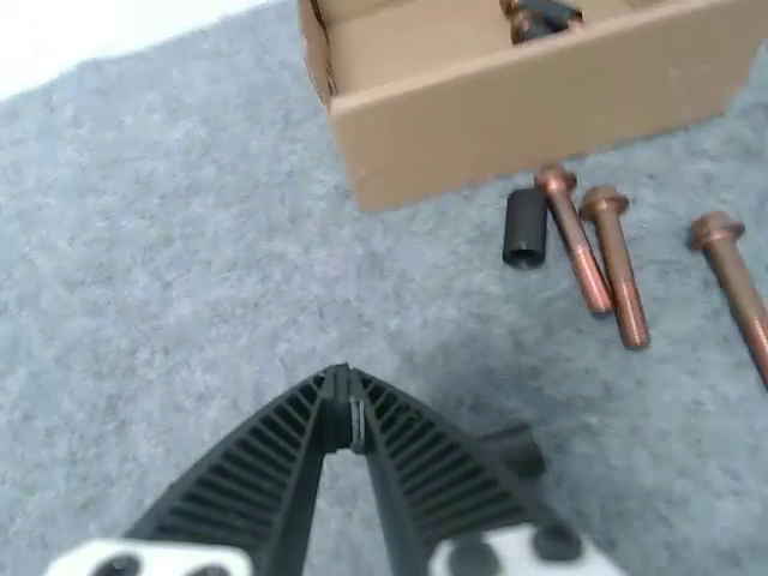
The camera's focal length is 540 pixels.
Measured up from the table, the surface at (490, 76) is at 2.4 in.
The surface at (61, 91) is 0.0 in above the table.
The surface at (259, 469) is 4.4 in above the table.
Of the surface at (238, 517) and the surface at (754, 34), the surface at (238, 517) is higher.
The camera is 8.0 in above the table.
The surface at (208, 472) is 4.5 in above the table.
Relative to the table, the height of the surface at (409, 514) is 4.5 in.
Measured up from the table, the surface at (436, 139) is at 1.5 in.
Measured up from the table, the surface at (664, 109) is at 0.7 in.
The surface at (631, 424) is 0.0 in above the table.
